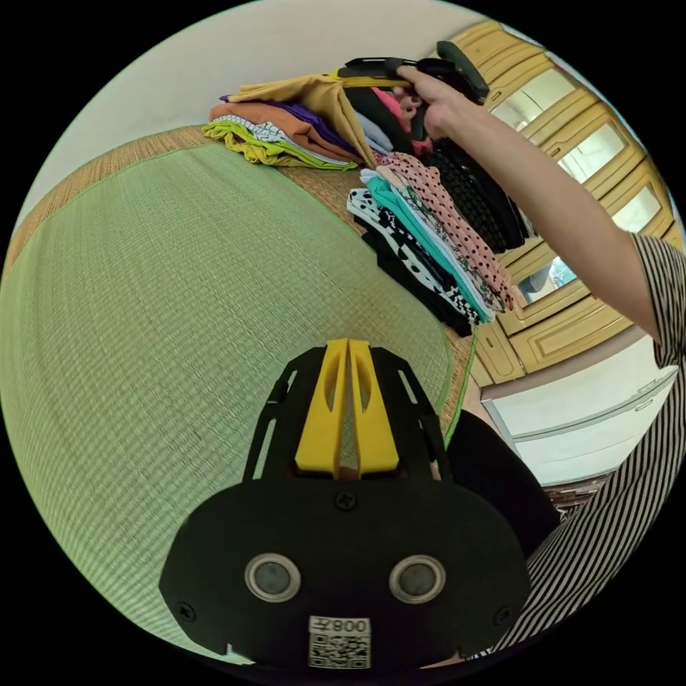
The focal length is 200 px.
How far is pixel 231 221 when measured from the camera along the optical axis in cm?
19.5

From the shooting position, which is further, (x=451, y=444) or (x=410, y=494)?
(x=451, y=444)

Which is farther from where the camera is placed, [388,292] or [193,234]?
[388,292]

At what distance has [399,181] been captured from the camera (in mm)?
257

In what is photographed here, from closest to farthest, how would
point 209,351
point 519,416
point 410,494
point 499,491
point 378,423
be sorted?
point 410,494, point 378,423, point 209,351, point 499,491, point 519,416

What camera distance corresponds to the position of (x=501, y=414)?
51.04 inches

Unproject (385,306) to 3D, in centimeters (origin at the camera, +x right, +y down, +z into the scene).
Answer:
(5.0, -5.6, 26.2)

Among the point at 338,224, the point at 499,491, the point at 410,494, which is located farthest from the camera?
the point at 338,224

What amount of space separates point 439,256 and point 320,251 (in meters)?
0.19

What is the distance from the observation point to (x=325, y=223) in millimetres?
278

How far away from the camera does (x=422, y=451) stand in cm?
6.4

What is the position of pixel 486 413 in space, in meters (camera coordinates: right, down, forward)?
(1.152, 0.532, 1.391)

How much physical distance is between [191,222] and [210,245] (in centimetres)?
5.3

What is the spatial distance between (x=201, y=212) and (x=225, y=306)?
6.00 inches

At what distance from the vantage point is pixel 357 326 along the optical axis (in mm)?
226

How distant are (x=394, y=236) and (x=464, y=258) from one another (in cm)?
12.0

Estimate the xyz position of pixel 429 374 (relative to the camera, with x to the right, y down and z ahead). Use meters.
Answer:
(0.109, 0.033, 0.252)

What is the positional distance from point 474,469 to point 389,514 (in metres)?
0.24

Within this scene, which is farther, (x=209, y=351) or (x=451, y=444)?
(x=451, y=444)

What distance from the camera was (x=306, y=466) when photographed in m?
0.06

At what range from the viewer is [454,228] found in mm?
250

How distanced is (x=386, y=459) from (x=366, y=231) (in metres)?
0.35

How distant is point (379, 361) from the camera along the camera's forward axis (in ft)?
0.35
